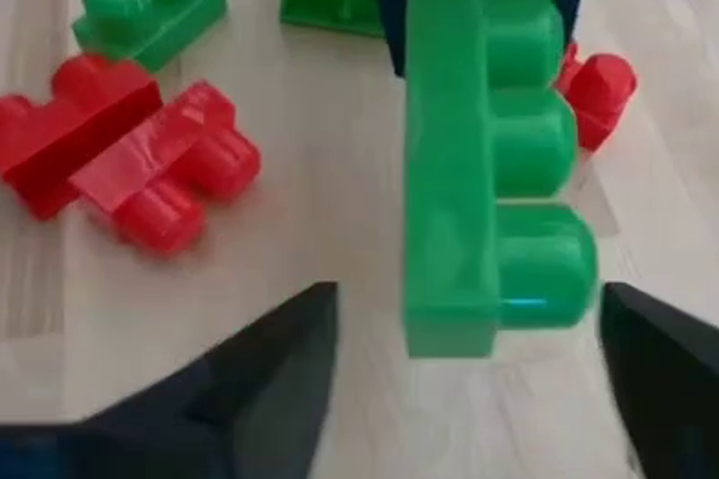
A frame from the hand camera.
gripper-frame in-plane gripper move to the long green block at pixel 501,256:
Right by 6 millimeters, then up by 7 millimeters.
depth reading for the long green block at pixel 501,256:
112 millimeters.
